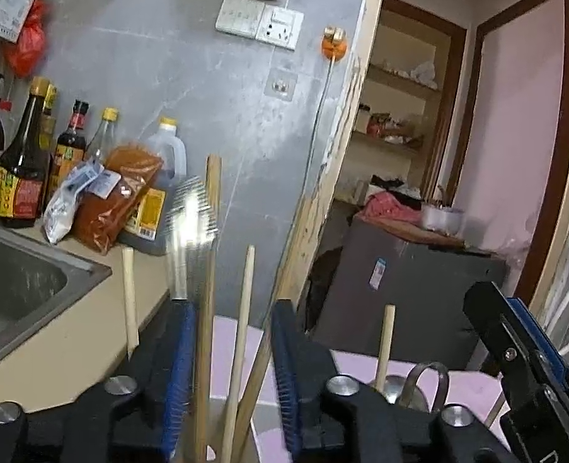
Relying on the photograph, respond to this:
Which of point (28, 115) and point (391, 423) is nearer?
point (391, 423)

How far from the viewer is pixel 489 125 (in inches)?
65.60

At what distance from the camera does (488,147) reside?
165.2 cm

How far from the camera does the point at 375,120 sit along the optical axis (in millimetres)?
2088

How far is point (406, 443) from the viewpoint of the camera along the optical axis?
72 millimetres

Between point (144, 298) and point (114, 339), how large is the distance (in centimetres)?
13.2

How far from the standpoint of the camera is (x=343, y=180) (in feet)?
6.975

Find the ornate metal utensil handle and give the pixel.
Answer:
(191, 228)

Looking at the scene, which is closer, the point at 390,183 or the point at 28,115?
the point at 28,115

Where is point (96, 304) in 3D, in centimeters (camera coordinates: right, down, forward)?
(-23.0, 9.4, 43.5)

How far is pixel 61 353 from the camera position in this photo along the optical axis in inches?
12.30

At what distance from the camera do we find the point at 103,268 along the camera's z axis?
1.777ft

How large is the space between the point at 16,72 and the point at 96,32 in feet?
0.666

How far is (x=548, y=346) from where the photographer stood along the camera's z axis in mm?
151

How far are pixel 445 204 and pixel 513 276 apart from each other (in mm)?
776

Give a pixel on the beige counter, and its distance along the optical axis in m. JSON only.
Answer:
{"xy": [24, 380], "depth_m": 0.252}

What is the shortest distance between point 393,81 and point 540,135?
1.029 meters

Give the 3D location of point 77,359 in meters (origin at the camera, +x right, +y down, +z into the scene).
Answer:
(-0.192, 0.126, 0.316)

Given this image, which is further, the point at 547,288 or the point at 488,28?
the point at 488,28
